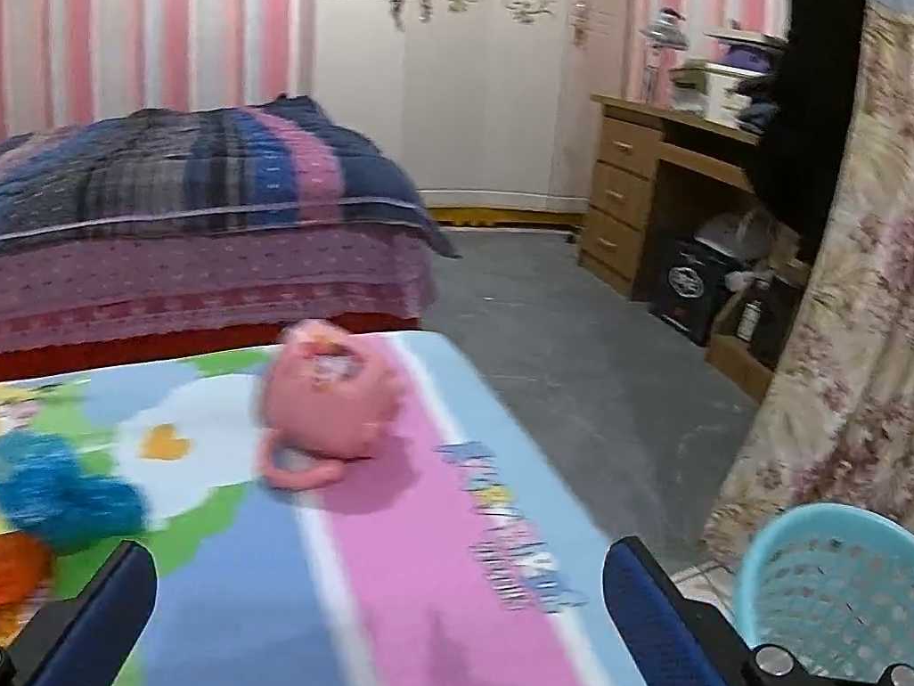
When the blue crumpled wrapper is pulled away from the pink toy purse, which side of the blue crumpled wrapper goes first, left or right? Left
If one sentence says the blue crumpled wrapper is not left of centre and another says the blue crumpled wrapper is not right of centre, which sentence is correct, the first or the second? The second
